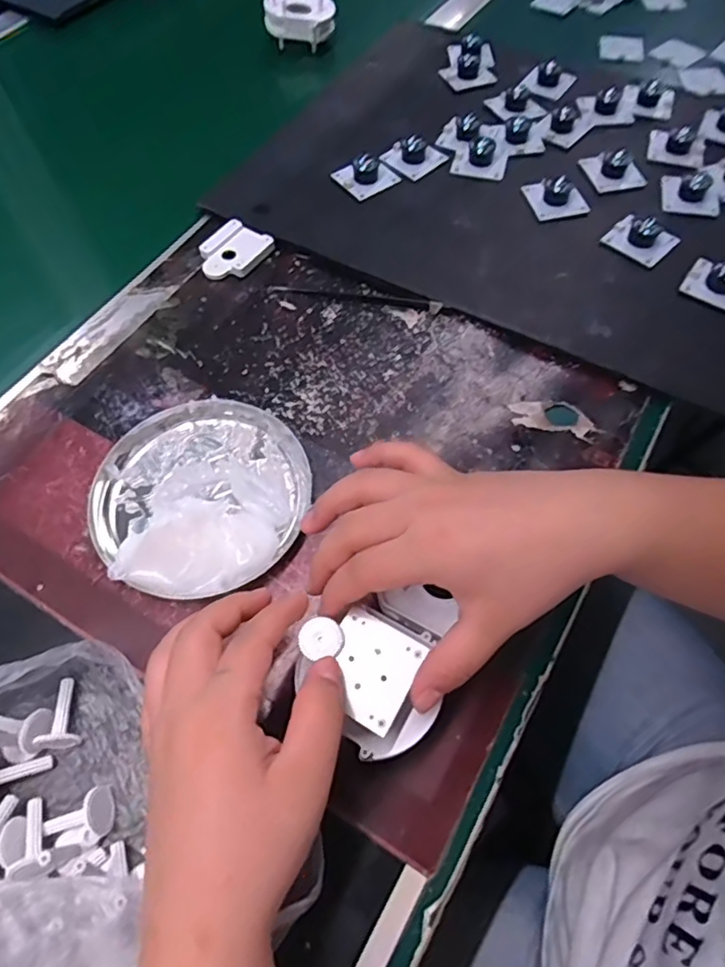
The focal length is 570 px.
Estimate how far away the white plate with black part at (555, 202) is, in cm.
45.6
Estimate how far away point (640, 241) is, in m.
0.42
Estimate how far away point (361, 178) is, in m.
0.46
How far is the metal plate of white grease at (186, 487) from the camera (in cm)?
33.9
